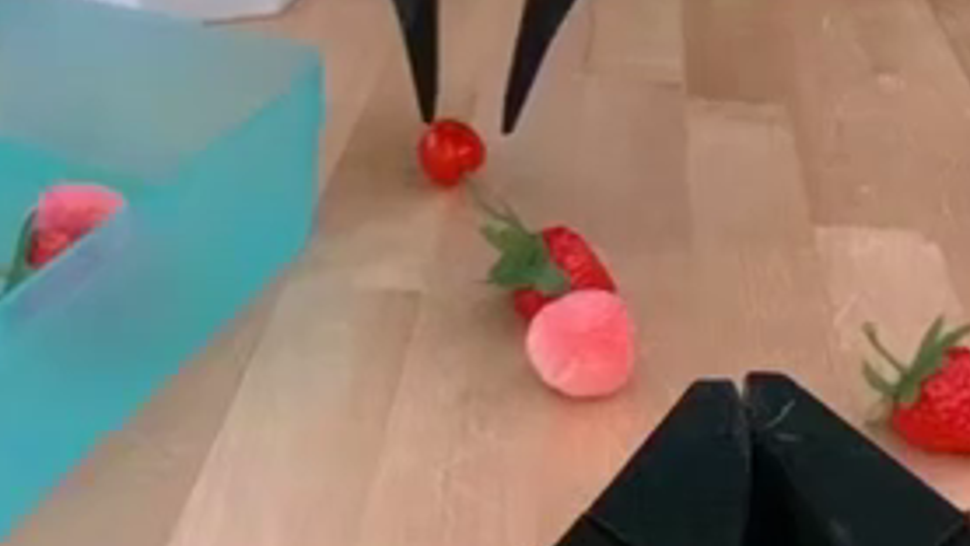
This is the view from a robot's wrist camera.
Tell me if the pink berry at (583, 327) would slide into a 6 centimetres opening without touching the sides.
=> Yes
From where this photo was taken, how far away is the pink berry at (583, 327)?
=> Roughly 13.5 inches.
